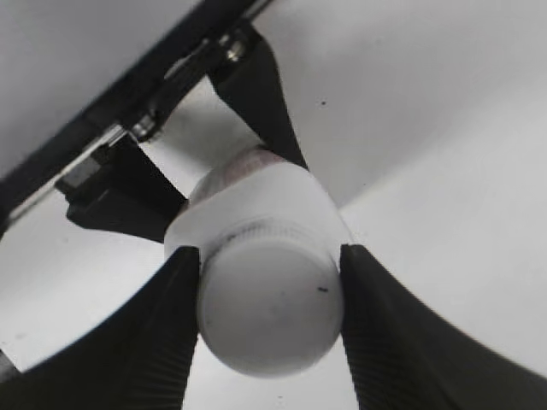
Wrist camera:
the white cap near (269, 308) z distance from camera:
110mm
